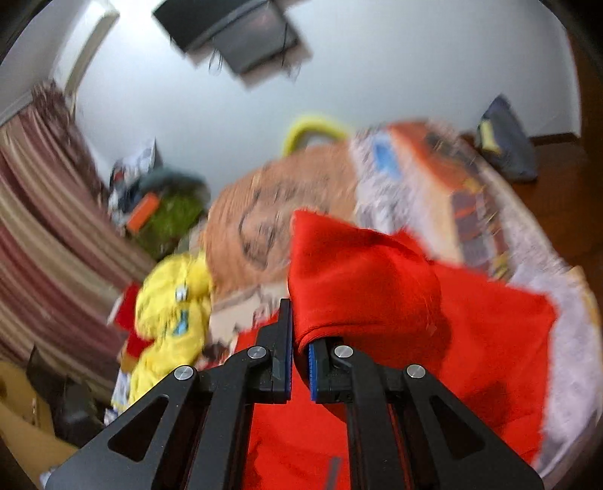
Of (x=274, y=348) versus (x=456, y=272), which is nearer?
(x=274, y=348)

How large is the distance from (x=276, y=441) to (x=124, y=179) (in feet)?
5.525

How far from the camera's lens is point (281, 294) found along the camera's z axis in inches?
18.55

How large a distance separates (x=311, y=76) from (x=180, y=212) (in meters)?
1.196

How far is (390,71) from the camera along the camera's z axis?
32.30 inches

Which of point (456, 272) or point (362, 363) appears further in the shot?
point (456, 272)

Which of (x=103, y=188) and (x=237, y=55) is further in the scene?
(x=103, y=188)

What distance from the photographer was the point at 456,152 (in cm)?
41.6

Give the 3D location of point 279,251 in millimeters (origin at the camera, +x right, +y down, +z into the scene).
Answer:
(-33, 6, 534)

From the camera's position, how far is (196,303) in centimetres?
54.0

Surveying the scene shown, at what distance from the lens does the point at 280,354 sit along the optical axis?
0.255 ft

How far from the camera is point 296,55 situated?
847 millimetres

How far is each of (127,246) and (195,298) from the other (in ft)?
4.433

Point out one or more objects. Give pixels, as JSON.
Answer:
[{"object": "wall-mounted television", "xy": [230, 34]}, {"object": "striped curtain", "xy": [41, 234]}, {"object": "dark backpack", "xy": [505, 139]}]

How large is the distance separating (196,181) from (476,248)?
1655mm

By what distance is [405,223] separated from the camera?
1.184 feet

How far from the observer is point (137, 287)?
66.9cm

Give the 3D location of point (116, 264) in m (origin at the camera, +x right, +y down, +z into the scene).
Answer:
(-1.314, 0.114, 1.342)
